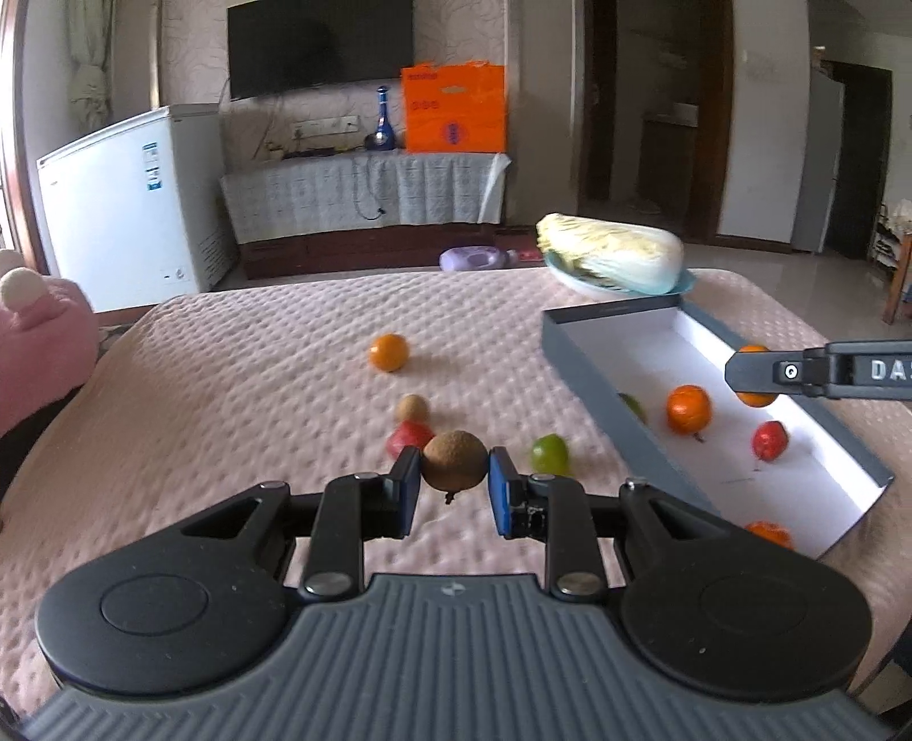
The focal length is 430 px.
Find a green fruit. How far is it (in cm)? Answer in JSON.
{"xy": [549, 451], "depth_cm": 26.3}
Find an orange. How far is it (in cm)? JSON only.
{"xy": [387, 356], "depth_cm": 36.7}
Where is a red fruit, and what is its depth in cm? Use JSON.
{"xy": [770, 438], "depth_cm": 24.7}
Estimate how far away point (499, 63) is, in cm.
172.5
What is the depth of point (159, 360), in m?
0.390
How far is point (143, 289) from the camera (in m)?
1.490
